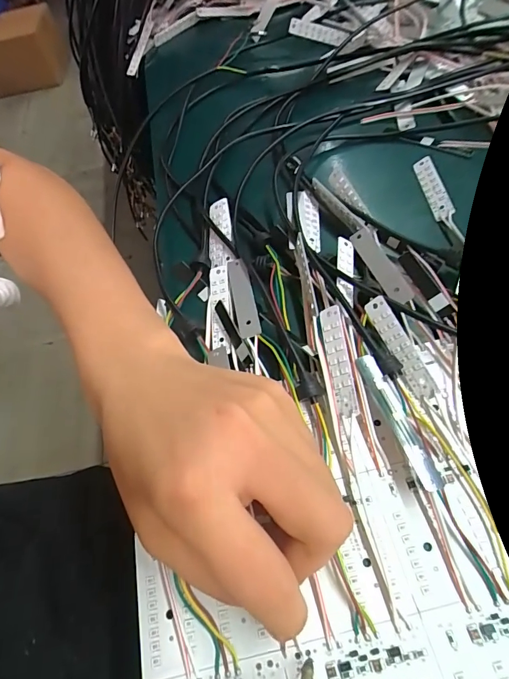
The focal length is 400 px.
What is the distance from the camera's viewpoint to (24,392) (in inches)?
45.06

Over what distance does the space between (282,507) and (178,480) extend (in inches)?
1.38

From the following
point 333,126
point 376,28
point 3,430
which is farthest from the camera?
point 3,430

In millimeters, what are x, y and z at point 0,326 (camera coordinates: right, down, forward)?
(-727, -38, 1138)

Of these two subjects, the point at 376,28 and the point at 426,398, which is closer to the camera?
the point at 426,398

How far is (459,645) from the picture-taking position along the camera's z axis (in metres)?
0.153

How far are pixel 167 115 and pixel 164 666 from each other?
1.310 ft

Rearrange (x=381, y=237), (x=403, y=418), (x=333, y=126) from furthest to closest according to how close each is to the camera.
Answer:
1. (x=333, y=126)
2. (x=381, y=237)
3. (x=403, y=418)

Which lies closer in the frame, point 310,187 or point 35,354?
point 310,187

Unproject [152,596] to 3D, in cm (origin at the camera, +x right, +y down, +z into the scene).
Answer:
(-4.5, 11.4, 17.5)

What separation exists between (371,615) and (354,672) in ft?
0.066

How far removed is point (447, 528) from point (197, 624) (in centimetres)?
11.5

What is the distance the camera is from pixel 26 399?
1.139 metres

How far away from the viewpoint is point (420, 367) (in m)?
0.203

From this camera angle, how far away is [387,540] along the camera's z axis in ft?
0.574

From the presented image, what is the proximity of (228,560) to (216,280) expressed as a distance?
0.169m

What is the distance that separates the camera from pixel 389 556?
0.563ft

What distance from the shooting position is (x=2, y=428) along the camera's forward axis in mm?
1113

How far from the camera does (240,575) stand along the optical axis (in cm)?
12.1

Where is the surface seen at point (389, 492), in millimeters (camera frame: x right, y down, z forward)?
(63, 71, 184)

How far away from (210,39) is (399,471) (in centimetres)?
50.9

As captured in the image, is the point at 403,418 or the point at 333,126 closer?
the point at 403,418

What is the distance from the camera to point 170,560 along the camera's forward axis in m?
0.150
